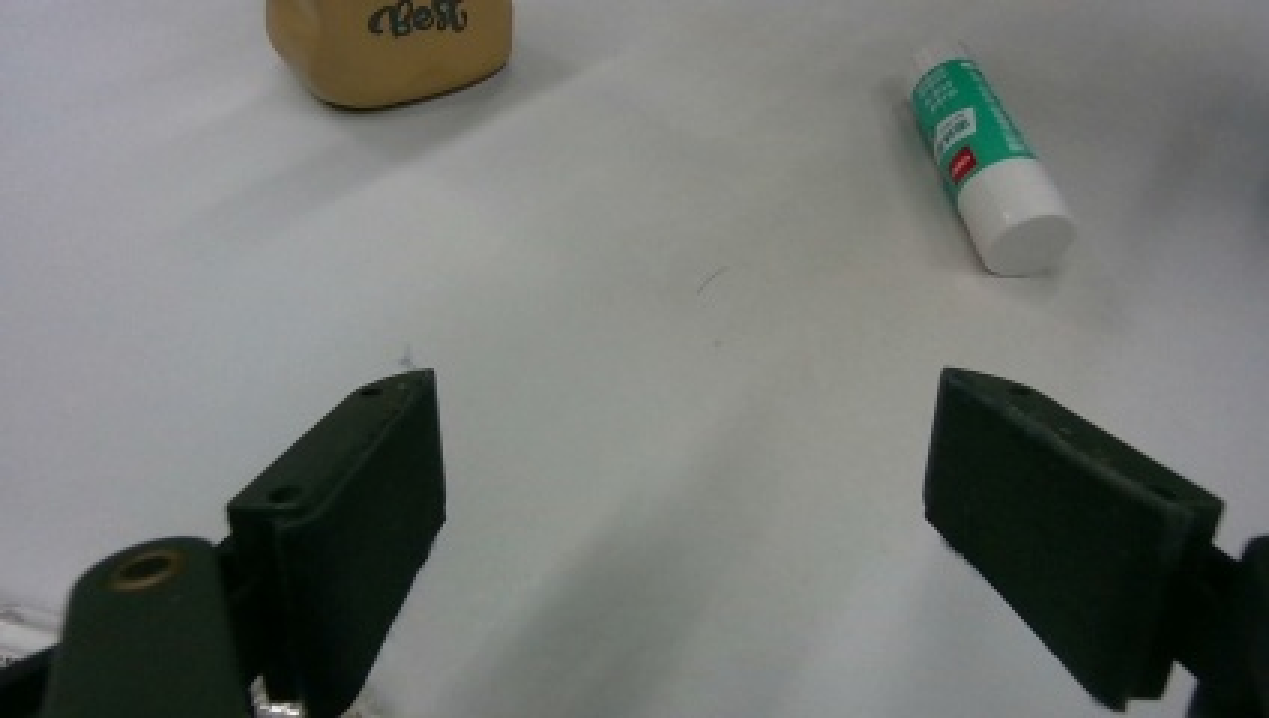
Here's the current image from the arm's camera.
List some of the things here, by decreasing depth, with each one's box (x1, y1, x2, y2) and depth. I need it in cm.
1. brown object: [266, 0, 512, 108], 20.9 cm
2. green glue stick: [910, 45, 1074, 275], 18.6 cm

